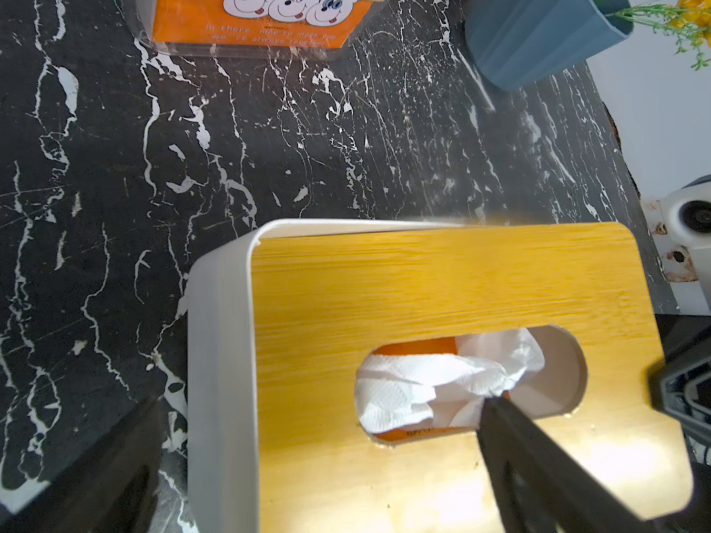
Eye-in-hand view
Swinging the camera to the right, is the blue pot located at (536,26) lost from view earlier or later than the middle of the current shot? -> later
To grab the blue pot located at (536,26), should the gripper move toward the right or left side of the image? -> right
